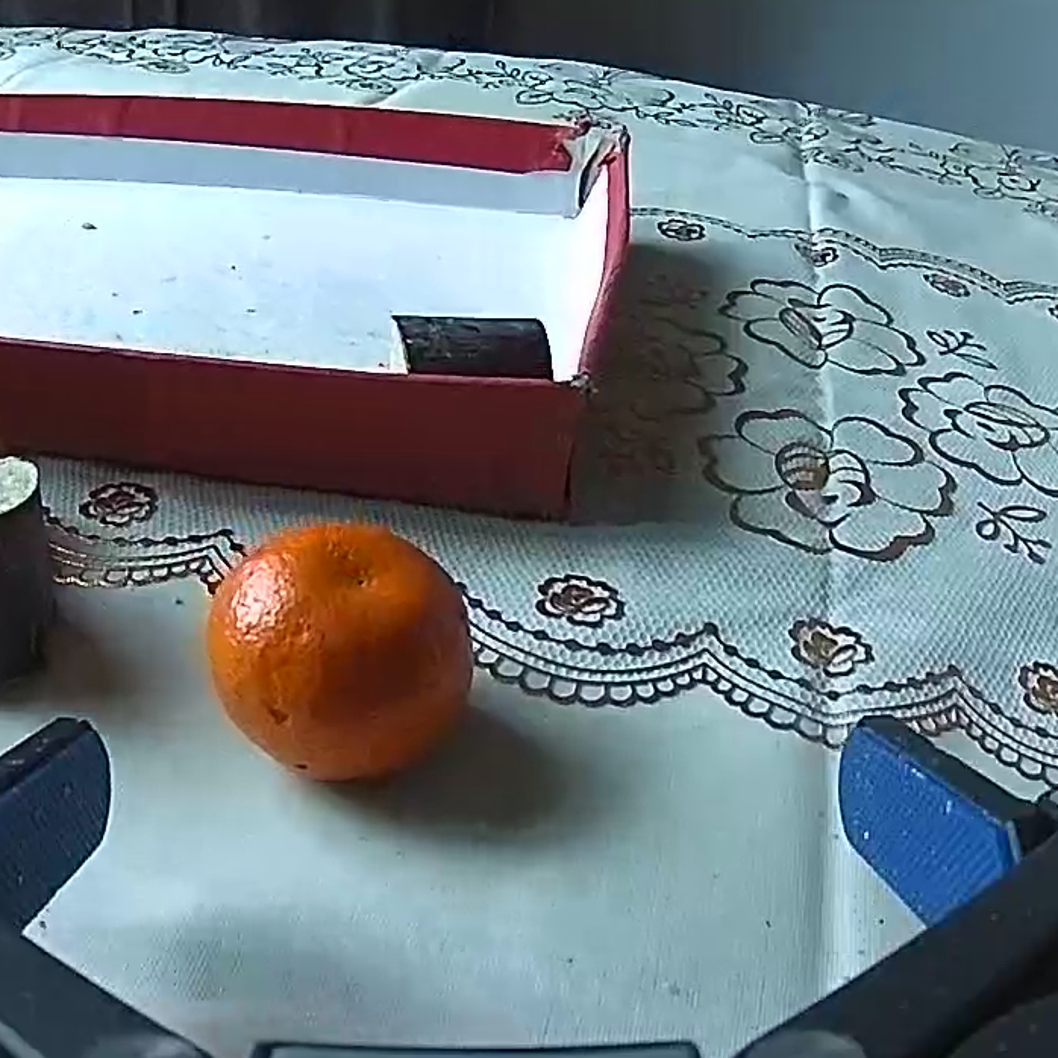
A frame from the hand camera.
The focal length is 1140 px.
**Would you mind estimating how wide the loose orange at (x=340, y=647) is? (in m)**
0.042m

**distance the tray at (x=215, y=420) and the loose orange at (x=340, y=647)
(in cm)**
9.1cm

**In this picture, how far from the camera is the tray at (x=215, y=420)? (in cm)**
24.4cm

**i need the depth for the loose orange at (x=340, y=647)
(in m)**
0.169m

